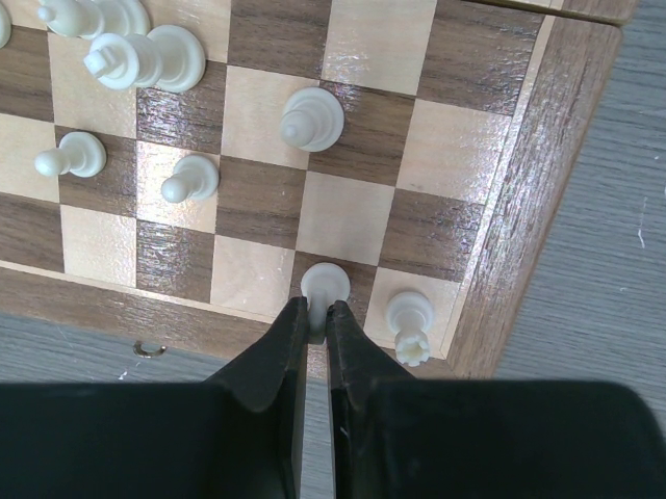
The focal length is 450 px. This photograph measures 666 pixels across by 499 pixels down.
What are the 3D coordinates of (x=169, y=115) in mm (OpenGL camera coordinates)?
(-56, 45, -152)

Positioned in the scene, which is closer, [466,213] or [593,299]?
[466,213]

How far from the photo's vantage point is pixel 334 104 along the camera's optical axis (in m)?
0.141

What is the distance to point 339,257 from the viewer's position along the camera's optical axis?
6.48 inches

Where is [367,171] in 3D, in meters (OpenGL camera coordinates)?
(0.012, 0.026, -0.152)

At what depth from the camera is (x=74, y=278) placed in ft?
0.590

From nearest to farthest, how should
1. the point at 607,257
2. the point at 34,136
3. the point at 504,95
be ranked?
the point at 504,95
the point at 34,136
the point at 607,257

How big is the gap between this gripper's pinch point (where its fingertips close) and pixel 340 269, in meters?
0.021

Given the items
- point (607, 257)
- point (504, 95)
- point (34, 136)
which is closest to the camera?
point (504, 95)

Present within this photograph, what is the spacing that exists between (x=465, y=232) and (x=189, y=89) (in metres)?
0.104

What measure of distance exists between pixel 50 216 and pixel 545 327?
207mm

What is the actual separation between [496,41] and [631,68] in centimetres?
5.9

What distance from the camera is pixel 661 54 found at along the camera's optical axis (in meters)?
0.154

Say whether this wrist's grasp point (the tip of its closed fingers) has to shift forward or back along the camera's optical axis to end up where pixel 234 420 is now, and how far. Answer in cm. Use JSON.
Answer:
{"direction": "back", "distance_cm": 11.0}

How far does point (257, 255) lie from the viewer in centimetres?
16.8

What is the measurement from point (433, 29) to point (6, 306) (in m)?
0.200

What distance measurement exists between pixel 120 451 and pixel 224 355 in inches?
6.37

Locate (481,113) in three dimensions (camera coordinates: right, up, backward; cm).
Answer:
(4.6, 4.2, -14.2)

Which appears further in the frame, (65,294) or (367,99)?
(65,294)

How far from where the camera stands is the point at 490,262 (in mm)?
159

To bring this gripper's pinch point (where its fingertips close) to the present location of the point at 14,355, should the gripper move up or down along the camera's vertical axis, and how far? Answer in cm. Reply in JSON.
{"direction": "down", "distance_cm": 3.5}

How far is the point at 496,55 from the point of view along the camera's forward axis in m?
0.135

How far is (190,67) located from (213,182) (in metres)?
0.037

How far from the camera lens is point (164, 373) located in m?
0.224

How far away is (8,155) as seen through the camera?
0.536ft

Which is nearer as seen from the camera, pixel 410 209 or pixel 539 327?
pixel 410 209

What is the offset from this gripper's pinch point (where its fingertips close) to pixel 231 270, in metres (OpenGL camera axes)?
(-0.033, 0.012, -0.022)
